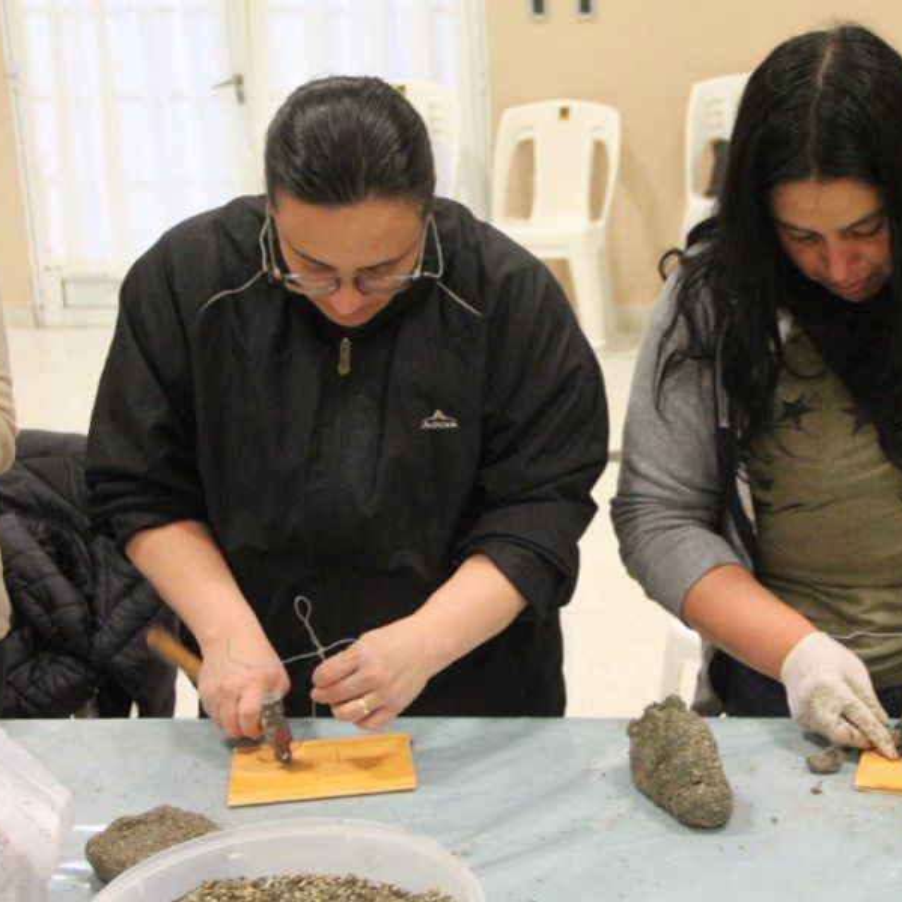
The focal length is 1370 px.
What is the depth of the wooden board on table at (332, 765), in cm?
131.8
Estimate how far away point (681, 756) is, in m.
1.249
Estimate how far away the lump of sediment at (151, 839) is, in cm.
115.1
